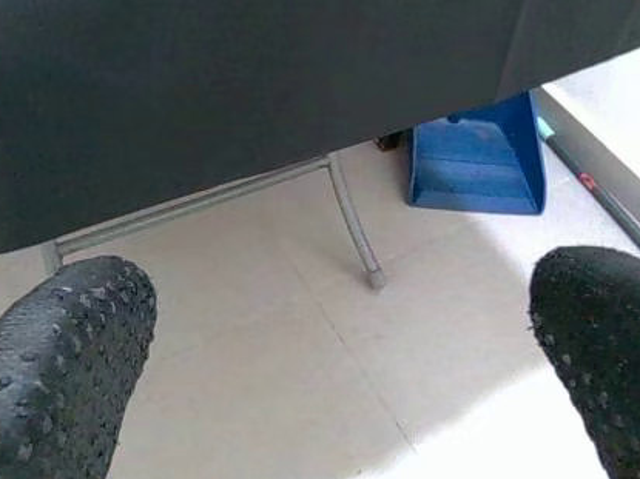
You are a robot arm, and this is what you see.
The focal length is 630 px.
Report the depth value at point (357, 427). Report lengths in cm.
84.5 cm
does point (623, 353) exceed 10 cm in distance from the camera
(yes/no)
no
Depth estimate for point (131, 270), please. Report lengths in cm.
9.3 cm
From the camera, how far is point (579, 388)? Report lengths in cm.
8.9 cm
Is point (594, 404) more in the foreground than point (338, 432)? (yes/no)
yes
What depth does the camera see point (269, 370) at? Report lengths in cm.
86.6 cm
